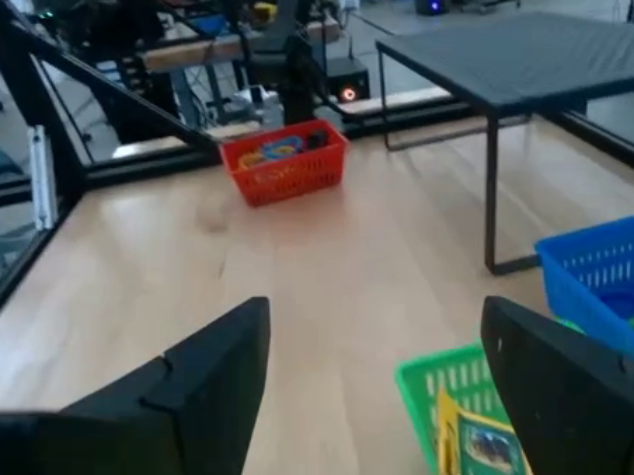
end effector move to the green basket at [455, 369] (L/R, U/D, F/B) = right: 5.8cm, down: 11.0cm and forward: 12.8cm
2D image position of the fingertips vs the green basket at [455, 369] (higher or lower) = higher
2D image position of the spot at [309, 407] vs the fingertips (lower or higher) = lower
